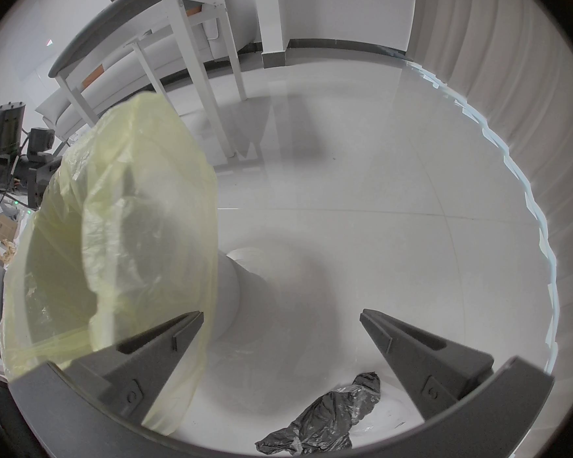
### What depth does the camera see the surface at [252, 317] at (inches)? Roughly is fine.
About 10 in.

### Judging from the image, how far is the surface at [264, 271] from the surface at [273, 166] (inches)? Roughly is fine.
About 10 in.

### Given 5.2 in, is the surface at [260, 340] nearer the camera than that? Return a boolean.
False

